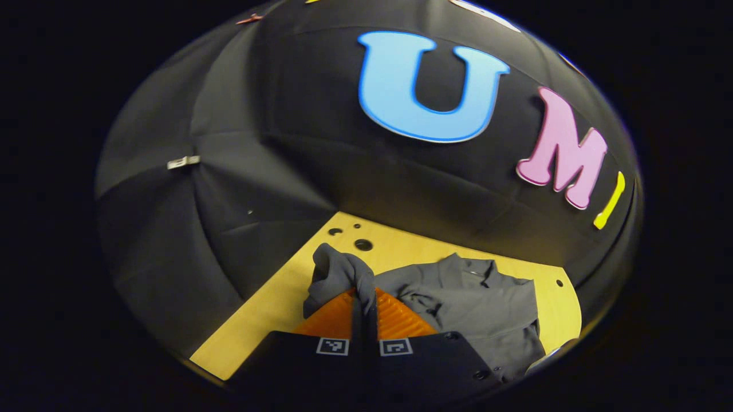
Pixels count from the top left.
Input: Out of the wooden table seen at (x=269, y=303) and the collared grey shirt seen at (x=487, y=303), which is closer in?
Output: the wooden table
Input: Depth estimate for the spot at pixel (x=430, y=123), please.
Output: 33.9 cm
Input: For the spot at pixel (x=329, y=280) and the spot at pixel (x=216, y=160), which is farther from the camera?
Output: the spot at pixel (x=216, y=160)
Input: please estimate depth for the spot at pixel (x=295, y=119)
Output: 41.2 cm
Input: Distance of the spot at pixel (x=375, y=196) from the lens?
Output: 53.2 cm
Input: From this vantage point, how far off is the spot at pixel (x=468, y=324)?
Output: 28.2 cm
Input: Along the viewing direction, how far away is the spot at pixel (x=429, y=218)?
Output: 52.8 cm
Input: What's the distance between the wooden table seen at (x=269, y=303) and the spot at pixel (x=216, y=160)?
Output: 45.9 cm
